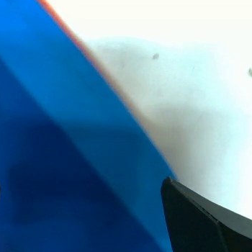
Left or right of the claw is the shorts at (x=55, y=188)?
Left
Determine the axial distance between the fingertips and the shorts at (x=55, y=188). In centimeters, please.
1.8 cm
